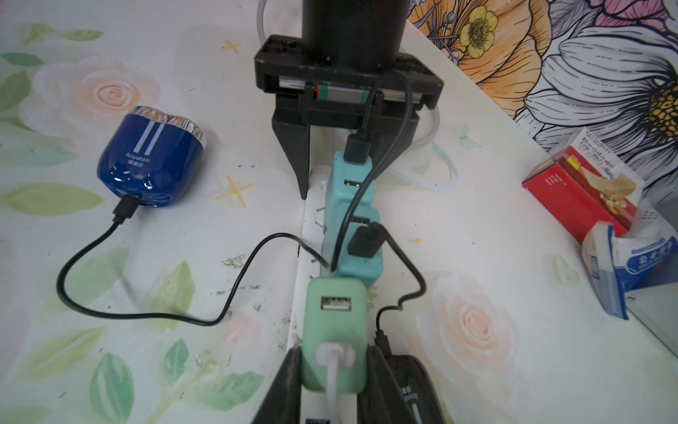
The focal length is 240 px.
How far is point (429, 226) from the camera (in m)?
0.246
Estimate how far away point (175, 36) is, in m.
0.254
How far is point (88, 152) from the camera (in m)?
0.182
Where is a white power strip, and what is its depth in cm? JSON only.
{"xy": [314, 401], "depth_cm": 6.8}
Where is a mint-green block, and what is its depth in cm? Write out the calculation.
Location: (328, 325)
Opposite edges: (302, 333), (367, 336)
Size in pixels = √((367 − 302)² + (336 − 333)²) = 65 px
True size ≈ 2.2 cm
Distance from the camera = focal length × true size / size in pixels = 240 × 2.2 / 65 = 8.1 cm
